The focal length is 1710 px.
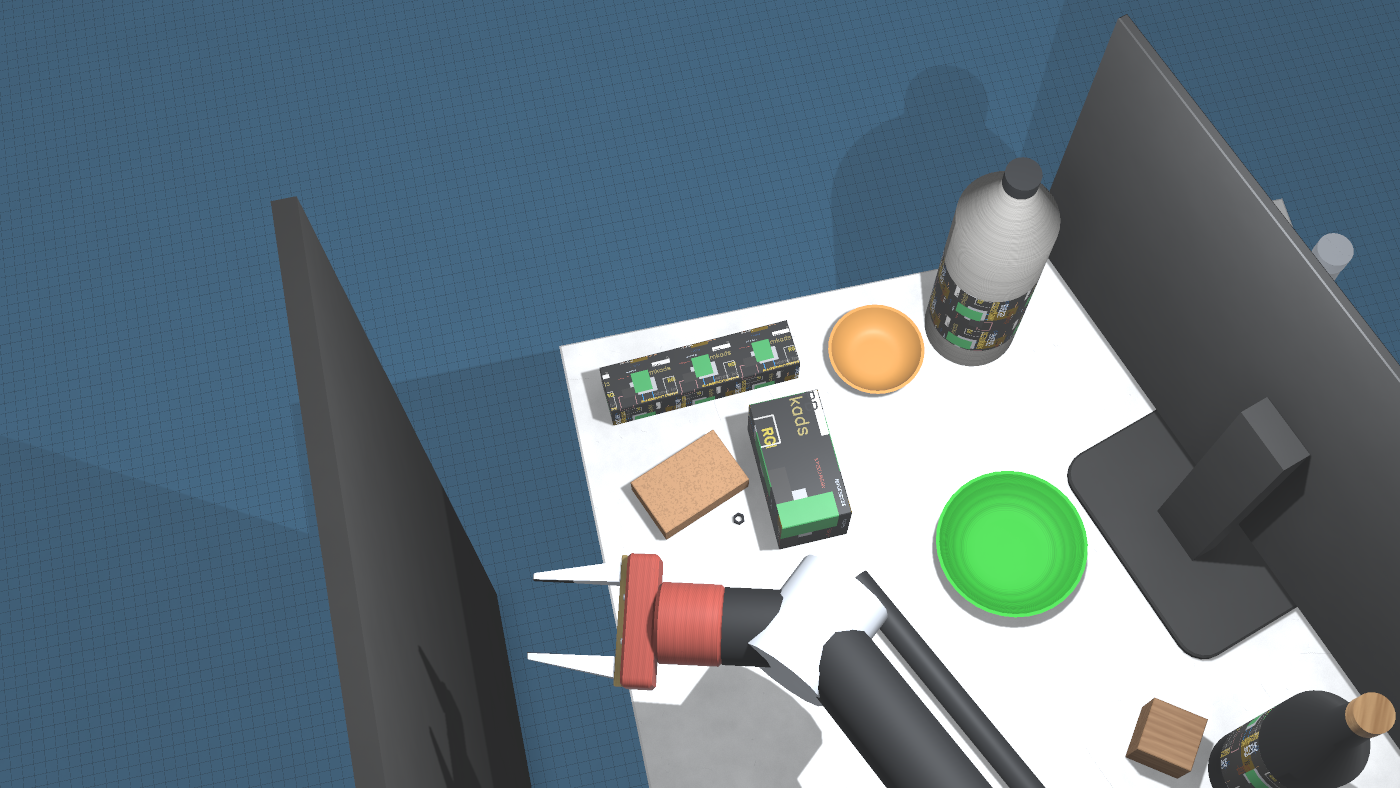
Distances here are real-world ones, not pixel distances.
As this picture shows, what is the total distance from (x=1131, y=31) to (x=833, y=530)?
21.10 inches

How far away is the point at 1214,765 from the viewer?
149.1cm

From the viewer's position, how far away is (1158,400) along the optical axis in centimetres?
152.6

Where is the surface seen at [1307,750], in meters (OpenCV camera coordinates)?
(0.463, 0.271, 1.303)

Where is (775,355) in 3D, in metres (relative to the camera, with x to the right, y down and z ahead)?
(0.071, -0.036, 1.607)

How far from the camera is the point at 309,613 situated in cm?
248.3

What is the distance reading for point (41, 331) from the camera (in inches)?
104.01

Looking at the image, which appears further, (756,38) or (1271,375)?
(756,38)

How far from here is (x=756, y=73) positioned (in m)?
2.790

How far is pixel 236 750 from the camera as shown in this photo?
241.6cm

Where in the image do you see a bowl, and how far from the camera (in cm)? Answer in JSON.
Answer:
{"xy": [876, 349], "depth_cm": 164.8}

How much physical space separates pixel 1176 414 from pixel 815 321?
0.356 m

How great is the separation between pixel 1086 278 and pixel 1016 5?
1.412m

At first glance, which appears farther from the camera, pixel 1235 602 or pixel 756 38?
pixel 756 38

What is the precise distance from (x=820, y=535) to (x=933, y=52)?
143.6 cm

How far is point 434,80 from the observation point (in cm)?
279.0

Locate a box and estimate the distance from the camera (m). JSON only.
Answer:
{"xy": [798, 469], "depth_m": 1.536}

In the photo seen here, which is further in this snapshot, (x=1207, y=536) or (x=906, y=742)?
(x=1207, y=536)

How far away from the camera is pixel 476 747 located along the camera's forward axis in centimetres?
177.4
